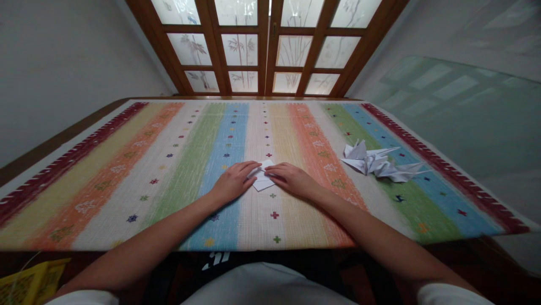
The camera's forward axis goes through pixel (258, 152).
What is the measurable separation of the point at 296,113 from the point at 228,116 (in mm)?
337

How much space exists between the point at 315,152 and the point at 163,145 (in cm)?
56.0

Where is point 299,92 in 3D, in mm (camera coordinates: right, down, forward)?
(638, -1248, 2053)

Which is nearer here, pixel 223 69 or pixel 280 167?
pixel 280 167

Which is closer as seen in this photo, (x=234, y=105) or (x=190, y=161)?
(x=190, y=161)

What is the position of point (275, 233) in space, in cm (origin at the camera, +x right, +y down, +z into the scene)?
(3.8, 24.2, 29.9)

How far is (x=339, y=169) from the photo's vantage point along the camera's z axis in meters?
0.426

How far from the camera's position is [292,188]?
1.067 feet

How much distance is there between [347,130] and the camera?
57.6cm

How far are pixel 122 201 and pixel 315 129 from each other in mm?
718

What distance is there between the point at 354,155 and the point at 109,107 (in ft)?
3.828

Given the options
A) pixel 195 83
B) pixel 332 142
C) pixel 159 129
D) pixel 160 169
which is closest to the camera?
pixel 160 169

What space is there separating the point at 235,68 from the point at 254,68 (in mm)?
256

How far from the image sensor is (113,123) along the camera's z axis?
0.587 metres

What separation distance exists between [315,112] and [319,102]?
14.9cm

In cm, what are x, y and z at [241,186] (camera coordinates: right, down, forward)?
(-4.3, 11.0, 32.8)

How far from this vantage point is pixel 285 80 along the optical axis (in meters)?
1.923

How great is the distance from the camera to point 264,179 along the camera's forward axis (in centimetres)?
38.9

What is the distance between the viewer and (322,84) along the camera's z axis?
1.931 metres

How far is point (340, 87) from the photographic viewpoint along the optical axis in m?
1.980

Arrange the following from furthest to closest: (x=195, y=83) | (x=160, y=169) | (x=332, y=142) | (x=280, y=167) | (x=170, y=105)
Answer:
1. (x=195, y=83)
2. (x=170, y=105)
3. (x=332, y=142)
4. (x=160, y=169)
5. (x=280, y=167)

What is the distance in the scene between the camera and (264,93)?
2094mm

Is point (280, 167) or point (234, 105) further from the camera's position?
point (234, 105)
